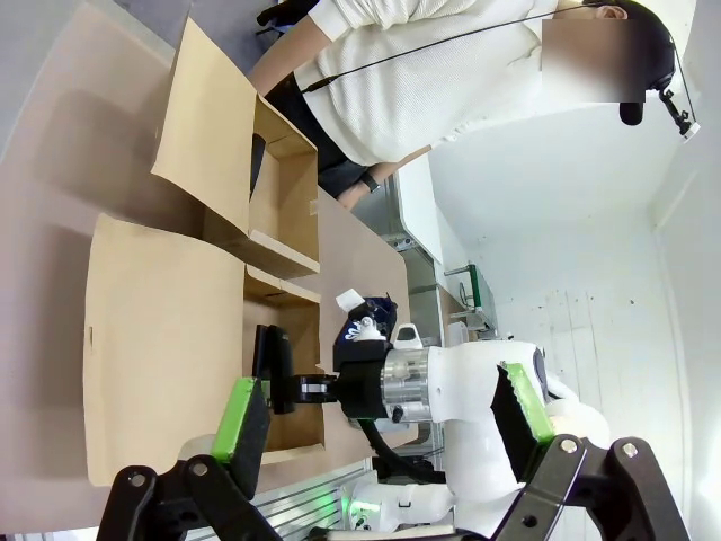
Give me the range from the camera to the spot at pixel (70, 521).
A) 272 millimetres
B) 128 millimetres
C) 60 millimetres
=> A
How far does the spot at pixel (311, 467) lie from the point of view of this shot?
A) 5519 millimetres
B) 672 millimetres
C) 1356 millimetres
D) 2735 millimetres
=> B
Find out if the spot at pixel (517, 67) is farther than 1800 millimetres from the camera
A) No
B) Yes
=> A
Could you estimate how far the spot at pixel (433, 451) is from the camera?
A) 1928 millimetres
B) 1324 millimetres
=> A
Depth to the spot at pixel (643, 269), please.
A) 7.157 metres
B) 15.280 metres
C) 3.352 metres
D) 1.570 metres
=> C
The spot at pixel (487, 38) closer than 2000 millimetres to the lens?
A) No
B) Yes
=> B
